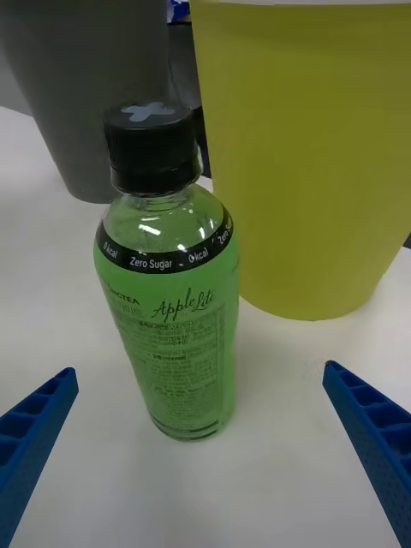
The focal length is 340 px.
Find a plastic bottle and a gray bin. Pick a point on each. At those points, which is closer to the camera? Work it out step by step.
Plastic bottle: pixel (168, 308), depth ≈ 13.0 cm
Gray bin: pixel (77, 94), depth ≈ 35.2 cm
Comparison: 13.0 < 35.2
Closer: plastic bottle
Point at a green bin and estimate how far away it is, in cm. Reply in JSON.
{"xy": [309, 155], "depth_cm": 18.7}
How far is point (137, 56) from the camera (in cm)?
34.7
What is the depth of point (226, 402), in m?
0.21
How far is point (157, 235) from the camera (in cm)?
11.9
